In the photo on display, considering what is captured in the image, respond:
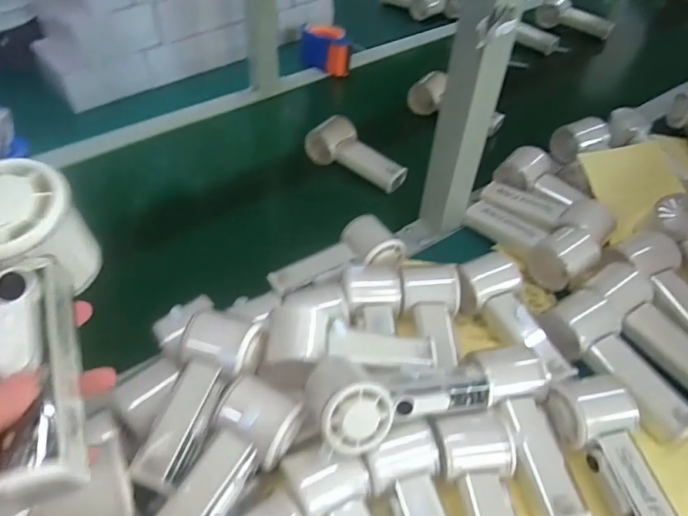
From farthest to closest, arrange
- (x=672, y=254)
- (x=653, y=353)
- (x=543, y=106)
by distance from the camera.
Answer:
(x=543, y=106) → (x=672, y=254) → (x=653, y=353)

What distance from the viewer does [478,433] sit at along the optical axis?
17.00 inches

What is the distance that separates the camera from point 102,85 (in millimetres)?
845

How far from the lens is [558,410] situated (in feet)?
1.514

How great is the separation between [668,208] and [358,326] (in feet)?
1.227

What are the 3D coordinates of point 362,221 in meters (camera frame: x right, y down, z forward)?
(0.020, -0.042, 0.598)

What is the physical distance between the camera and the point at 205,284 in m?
0.787

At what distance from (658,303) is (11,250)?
23.39 inches

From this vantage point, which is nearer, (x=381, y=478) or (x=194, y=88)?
(x=381, y=478)

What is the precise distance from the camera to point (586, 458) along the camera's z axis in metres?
0.450

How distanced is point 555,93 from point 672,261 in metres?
1.123

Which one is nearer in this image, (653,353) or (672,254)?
(653,353)

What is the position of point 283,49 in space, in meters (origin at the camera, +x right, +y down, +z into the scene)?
(-0.126, -0.425, 1.033)

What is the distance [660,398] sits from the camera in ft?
1.598

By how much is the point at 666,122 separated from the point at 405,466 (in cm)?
77.7

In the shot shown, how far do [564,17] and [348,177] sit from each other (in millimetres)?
706

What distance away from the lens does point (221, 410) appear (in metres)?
0.401

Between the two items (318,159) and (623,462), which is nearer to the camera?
(623,462)

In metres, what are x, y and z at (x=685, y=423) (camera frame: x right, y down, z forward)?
(0.296, 0.145, 0.475)

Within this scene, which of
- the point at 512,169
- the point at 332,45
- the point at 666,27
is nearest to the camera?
the point at 512,169

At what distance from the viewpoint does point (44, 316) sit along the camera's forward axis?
0.214 metres

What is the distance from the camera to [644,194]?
2.227 feet

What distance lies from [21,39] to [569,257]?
104.2 cm
